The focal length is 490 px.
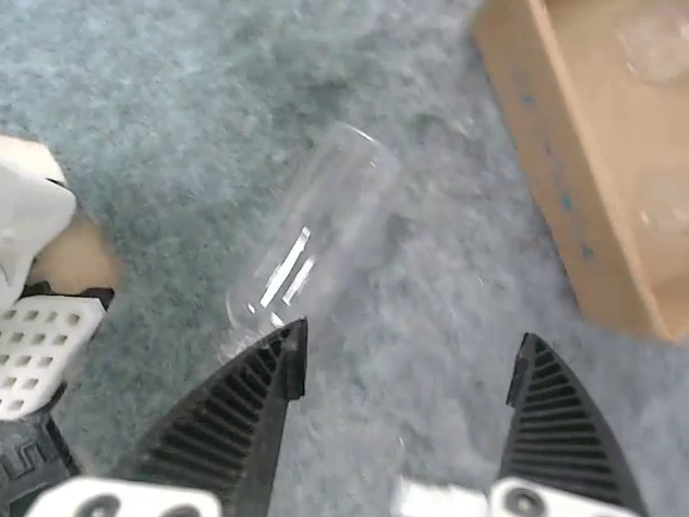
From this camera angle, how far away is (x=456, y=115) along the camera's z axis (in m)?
0.23

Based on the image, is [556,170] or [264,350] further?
[556,170]

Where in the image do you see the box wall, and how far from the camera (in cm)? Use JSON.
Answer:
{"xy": [563, 181], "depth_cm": 20.7}

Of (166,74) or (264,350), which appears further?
(166,74)

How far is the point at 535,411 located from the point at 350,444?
0.15m

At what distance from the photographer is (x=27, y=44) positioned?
225 mm

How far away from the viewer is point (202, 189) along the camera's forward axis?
0.755 ft

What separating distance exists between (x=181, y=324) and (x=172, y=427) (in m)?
0.15

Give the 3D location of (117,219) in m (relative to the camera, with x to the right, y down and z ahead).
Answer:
(-0.105, -0.018, 0.229)

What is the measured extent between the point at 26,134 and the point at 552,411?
0.24 metres

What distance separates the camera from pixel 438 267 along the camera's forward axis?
235 millimetres

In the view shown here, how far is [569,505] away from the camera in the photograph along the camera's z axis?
0.07 meters

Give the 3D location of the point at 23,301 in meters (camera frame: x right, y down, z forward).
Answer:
(-0.137, 0.018, 0.213)

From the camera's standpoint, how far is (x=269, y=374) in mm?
113

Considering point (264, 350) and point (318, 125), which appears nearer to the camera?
point (264, 350)

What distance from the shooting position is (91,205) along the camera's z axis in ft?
0.75

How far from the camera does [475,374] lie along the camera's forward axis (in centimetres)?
23.7

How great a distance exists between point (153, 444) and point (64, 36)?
8.39 inches
